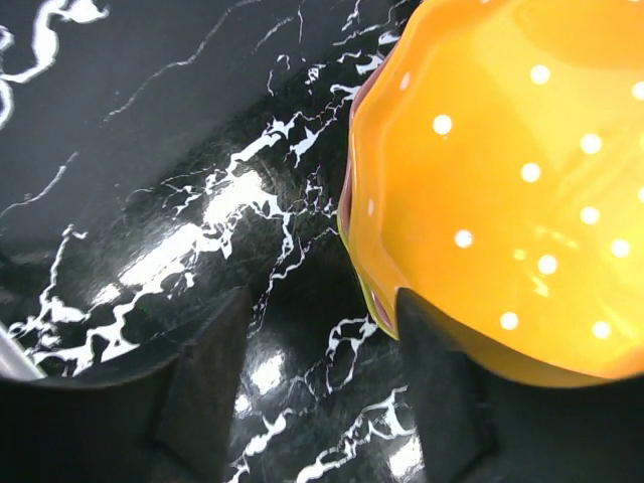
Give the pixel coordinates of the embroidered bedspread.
I can't see the embroidered bedspread here.
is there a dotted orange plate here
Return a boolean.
true
